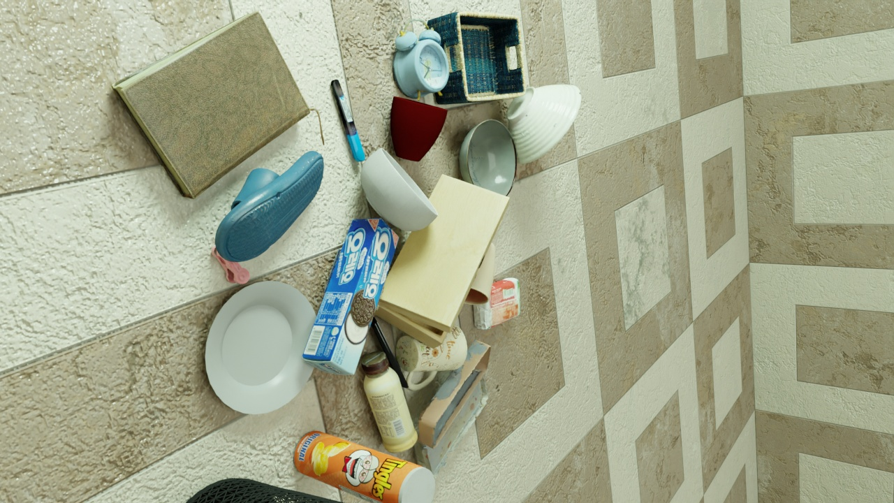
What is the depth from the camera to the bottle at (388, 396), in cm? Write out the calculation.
Opposite edges: (370, 352), (405, 450)
Physical span across the line of sight ≈ 16.2 cm
Span in the image = √((405 − 370)² + (450 − 352)²) = 104 px
Focal length ≈ 640 px
Distance from the camera = focal length × physical span ÷ span in the image = 640 × 16.2 ÷ 104 = 99.7 cm
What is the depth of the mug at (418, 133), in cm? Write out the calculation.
Opposite edges: (421, 102), (406, 160)
Physical span across the line of sight ≈ 9.4 cm
Span in the image = √((421 − 406)² + (160 − 102)²) = 60 px
Distance from the camera = focal length × physical span ÷ span in the image = 640 × 9.4 ÷ 60 = 100.3 cm
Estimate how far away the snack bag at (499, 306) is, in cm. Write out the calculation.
Opposite edges: (496, 280), (496, 325)
Physical span across the line of sight ≈ 8.6 cm
Span in the image = 325 − 280 = 45 px
Distance from the camera = focal length × physical span ÷ span in the image = 640 × 8.6 ÷ 45 = 122.3 cm
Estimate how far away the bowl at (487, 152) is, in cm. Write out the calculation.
Opposite edges: (494, 119), (494, 192)
Physical span across the line of sight ≈ 13.1 cm
Span in the image = 192 − 119 = 73 px
Distance from the camera = focal length × physical span ÷ span in the image = 640 × 13.1 ÷ 73 = 114.8 cm
